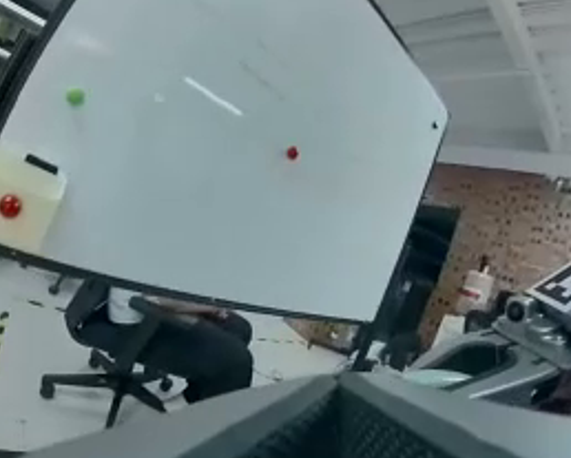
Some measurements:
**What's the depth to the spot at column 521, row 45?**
About 1.8 m.

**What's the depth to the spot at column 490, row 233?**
About 3.3 m.

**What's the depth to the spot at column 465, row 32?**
About 2.3 m.

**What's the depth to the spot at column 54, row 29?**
About 0.5 m.

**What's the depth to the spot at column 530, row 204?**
About 3.0 m.

